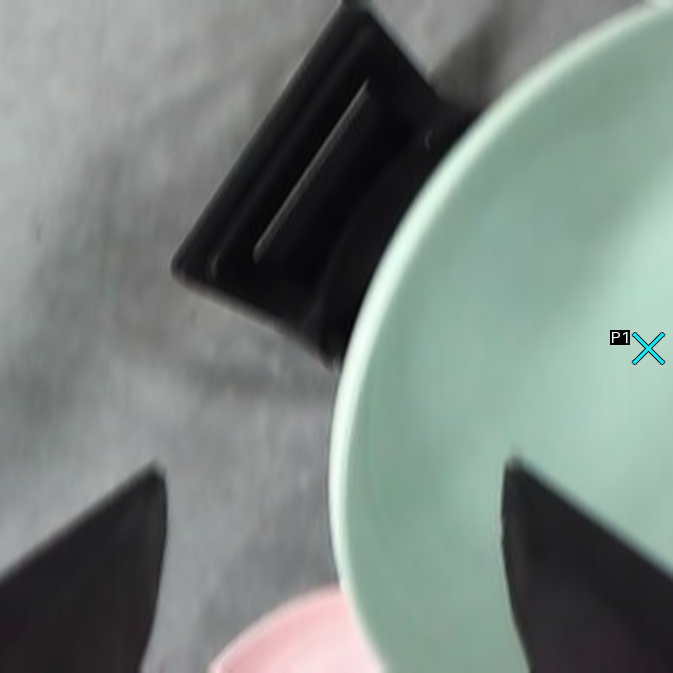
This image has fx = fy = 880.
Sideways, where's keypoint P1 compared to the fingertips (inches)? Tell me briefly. About 3.3 inches right, I think.
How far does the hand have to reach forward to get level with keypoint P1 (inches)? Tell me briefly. Something like 4.4 inches.
